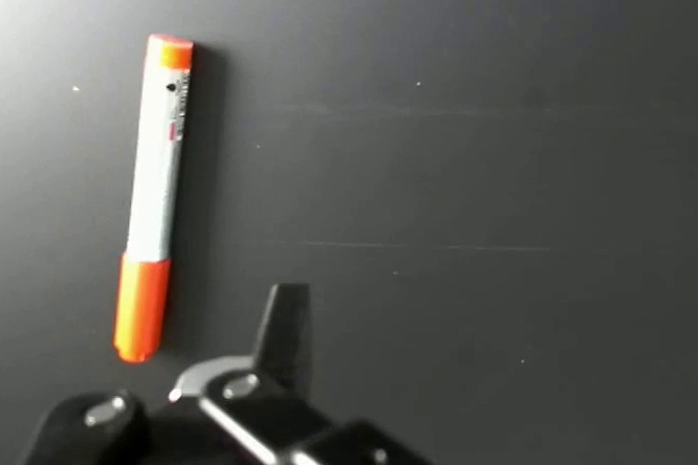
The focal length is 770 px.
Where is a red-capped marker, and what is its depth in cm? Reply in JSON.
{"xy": [154, 181], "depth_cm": 31.7}
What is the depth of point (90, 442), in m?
0.100
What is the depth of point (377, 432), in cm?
9.7
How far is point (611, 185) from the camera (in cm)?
31.1
